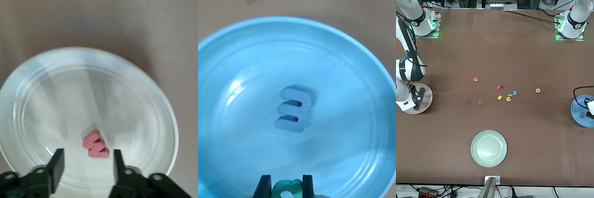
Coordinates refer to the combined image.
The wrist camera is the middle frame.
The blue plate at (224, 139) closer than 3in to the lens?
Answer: no
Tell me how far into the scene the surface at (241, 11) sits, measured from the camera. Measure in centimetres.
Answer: 16.0cm
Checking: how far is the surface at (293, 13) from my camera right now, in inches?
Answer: 6.3in
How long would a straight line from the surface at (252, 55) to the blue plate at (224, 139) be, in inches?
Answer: 3.1in
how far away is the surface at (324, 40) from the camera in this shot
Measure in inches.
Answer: 5.9in
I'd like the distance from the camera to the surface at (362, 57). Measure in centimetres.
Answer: 14.7cm
